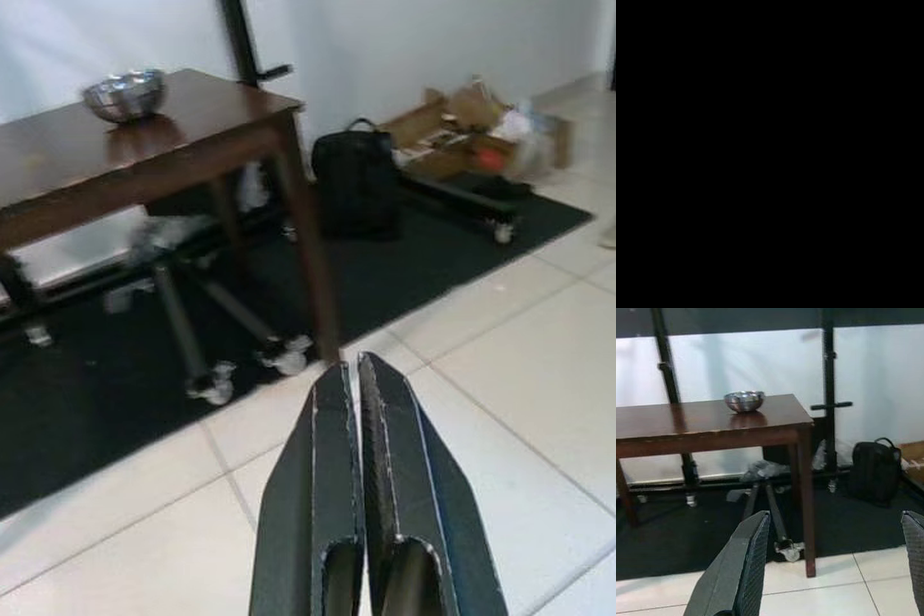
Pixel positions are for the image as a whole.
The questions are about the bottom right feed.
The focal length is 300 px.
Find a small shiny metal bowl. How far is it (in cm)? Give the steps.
Location: (744, 401)
Opposite edges: (726, 403), (763, 400)
Span in pixels = √((763 − 726)² + (403 − 400)²) = 37 px
Real span ≈ 13.1 cm
Distance = focal length × real span / span in pixels = 300 × 13.1 / 37 = 106.2 cm
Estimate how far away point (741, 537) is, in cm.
8.9
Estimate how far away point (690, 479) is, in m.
1.66
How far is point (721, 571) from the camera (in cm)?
7.7
